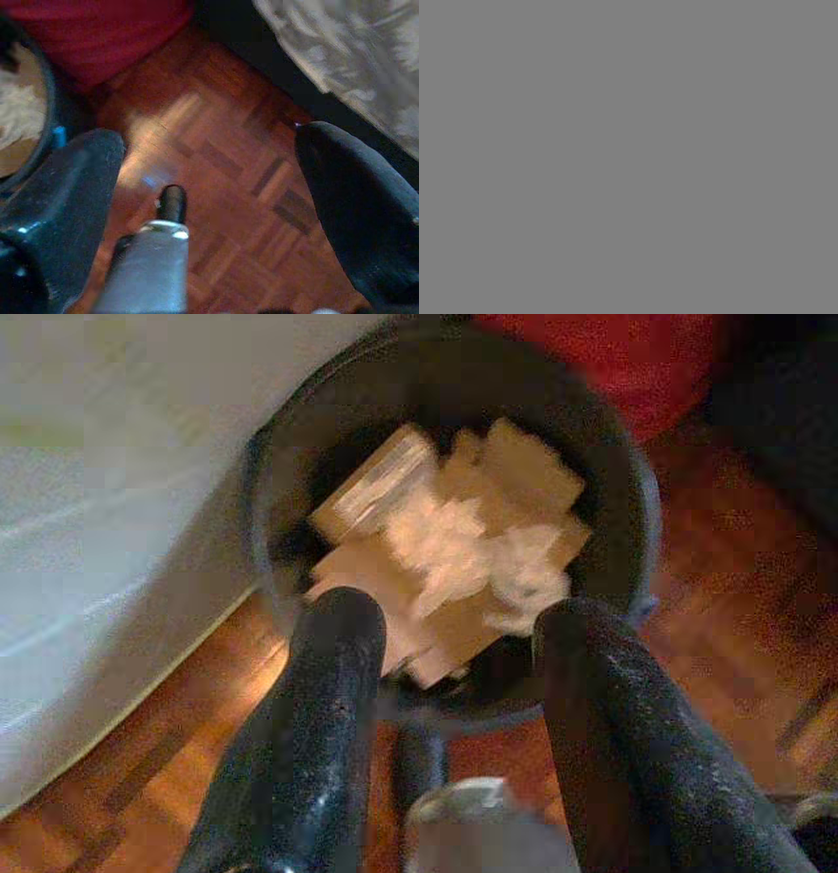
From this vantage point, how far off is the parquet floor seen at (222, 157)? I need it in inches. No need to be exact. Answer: about 26 inches
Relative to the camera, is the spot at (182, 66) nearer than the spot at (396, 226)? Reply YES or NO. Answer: NO
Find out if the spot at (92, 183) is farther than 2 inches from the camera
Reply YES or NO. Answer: YES
